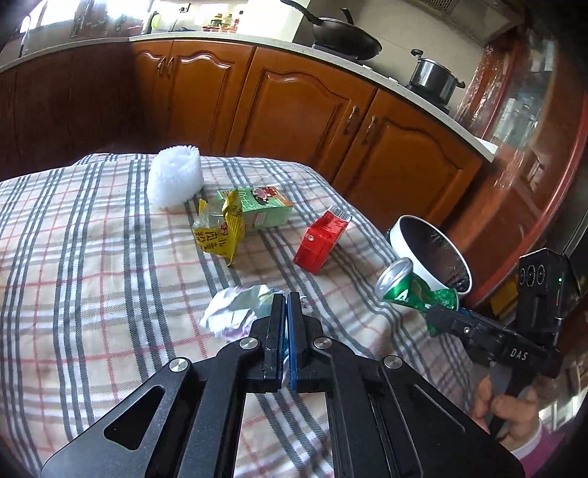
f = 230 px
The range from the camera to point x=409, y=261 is 18.2 centimeters.
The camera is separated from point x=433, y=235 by 42.7 centimeters.
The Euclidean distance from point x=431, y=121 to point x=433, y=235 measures 41.4 centimeters.
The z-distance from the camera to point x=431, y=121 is 53.7 centimeters.
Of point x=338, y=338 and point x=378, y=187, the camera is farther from point x=378, y=187.
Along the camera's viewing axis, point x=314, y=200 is 35.7 centimeters out.
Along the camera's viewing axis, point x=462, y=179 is 59.0 centimeters out.
